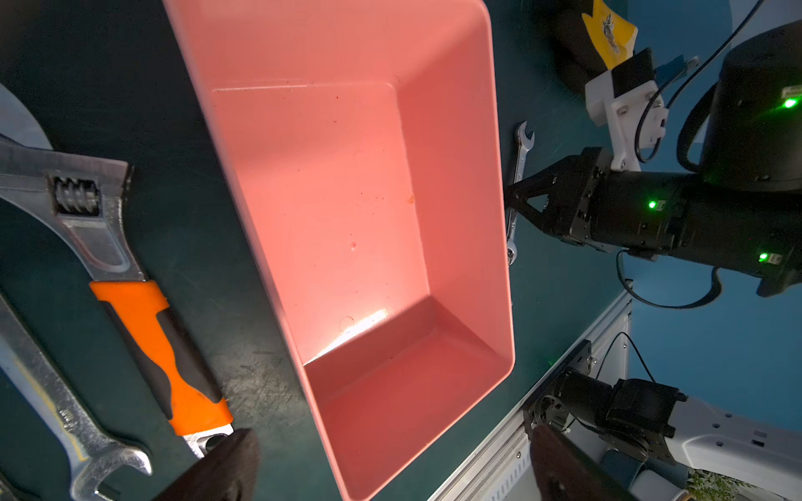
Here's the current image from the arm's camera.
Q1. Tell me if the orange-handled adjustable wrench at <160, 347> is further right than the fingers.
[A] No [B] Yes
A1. A

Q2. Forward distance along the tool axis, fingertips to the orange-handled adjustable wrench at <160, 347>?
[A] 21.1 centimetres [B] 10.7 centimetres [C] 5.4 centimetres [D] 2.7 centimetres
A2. C

